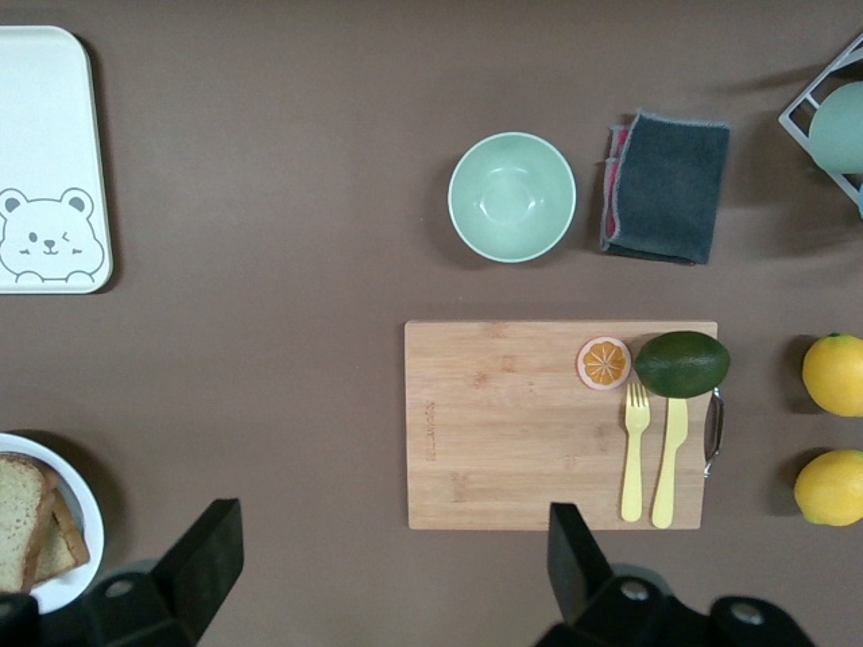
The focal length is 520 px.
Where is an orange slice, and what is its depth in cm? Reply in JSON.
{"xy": [603, 363], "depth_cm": 55.0}
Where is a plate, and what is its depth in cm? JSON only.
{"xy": [61, 589], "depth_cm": 60.6}
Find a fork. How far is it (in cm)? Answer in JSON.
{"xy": [637, 394], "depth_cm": 55.3}
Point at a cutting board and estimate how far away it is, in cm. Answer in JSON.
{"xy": [510, 437], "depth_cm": 57.2}
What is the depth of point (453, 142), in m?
0.54
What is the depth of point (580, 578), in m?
0.12
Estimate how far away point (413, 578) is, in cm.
61.6
